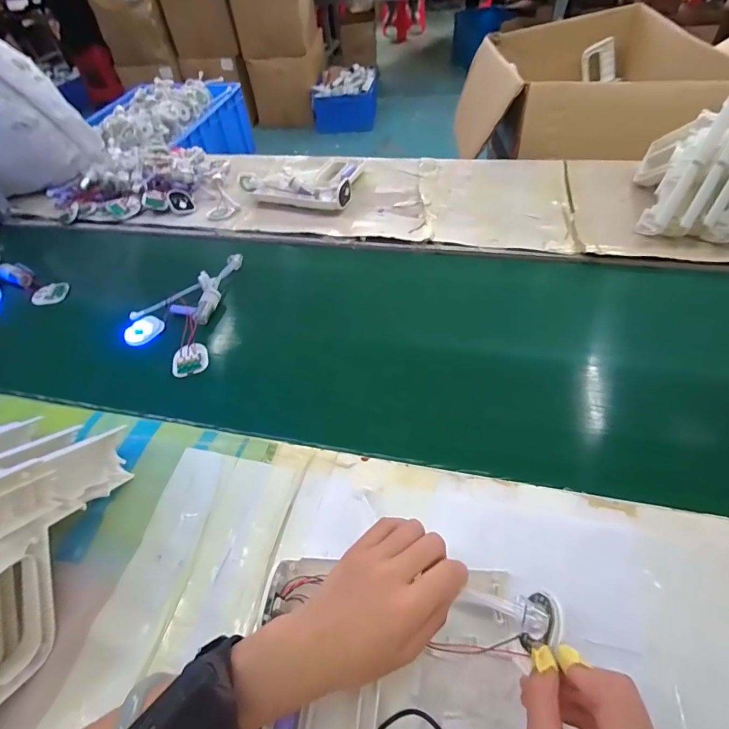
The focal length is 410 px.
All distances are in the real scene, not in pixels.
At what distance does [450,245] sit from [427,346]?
7.39 inches

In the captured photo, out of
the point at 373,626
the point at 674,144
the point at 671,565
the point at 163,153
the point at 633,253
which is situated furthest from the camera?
the point at 163,153

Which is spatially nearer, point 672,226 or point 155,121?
point 672,226

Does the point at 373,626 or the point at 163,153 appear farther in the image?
the point at 163,153

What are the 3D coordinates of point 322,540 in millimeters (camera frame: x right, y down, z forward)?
(-42, 177, 408)

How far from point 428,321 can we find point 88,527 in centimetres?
58.8

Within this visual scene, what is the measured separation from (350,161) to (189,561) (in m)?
0.829

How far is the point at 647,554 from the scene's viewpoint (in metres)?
0.376

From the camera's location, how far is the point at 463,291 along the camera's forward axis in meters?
0.743

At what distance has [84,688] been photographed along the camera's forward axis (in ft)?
1.150

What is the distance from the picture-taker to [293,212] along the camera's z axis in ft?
2.792

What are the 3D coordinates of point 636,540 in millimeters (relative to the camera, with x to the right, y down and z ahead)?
(256, 166, 383)

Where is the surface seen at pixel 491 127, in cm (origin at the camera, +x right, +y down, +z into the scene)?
(29.7, -55.2, 95.0)

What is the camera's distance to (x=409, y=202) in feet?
2.731

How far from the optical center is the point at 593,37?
132.5cm

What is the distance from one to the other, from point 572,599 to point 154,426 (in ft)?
1.618

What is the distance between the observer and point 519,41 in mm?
1404

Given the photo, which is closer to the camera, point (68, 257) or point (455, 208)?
point (455, 208)

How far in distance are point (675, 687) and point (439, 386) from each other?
521mm

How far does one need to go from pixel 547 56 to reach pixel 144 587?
1.828 metres

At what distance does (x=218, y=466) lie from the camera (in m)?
0.468

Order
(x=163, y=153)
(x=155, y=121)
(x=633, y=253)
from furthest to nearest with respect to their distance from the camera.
(x=155, y=121), (x=163, y=153), (x=633, y=253)

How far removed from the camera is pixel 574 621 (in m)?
0.359
